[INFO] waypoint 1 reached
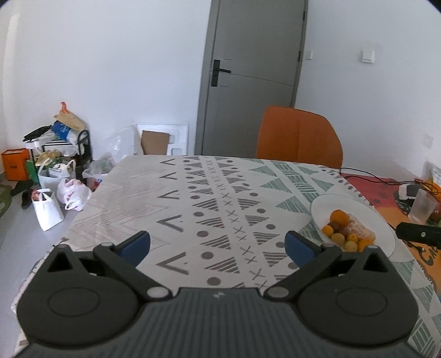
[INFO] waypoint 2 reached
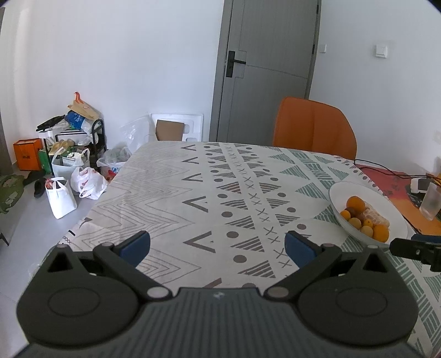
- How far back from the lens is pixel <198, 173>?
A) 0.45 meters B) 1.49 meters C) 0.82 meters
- A
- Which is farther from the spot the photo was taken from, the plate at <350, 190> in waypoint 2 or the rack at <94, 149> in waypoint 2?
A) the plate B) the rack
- B
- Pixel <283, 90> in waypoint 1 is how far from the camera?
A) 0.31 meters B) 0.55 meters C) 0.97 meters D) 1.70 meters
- D
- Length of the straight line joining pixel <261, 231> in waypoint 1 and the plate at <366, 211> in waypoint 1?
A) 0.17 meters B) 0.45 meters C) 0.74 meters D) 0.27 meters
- D
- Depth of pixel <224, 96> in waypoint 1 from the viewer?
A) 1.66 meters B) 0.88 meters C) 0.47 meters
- A
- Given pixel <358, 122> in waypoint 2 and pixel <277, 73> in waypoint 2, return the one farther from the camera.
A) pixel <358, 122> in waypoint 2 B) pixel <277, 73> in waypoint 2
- B
